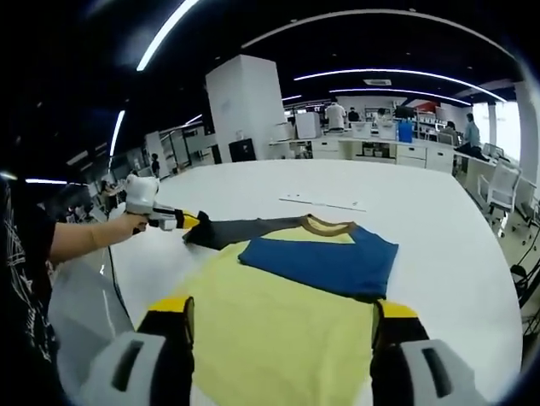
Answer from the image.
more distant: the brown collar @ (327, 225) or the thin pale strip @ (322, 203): The thin pale strip.
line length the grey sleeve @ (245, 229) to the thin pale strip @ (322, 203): 9 in.
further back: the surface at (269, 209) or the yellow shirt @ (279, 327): The surface at (269, 209).
